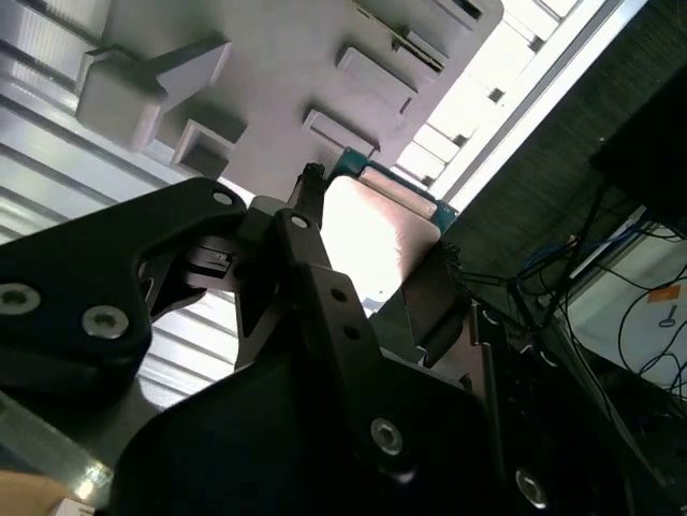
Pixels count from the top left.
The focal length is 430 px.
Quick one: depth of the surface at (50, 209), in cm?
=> 36.4 centimeters
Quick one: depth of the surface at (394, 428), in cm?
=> 6.4 centimeters
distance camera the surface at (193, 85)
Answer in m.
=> 0.255 meters
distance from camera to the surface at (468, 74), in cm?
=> 29.8 centimeters
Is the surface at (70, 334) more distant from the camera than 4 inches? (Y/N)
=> N
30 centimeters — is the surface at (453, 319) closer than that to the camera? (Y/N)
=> Y
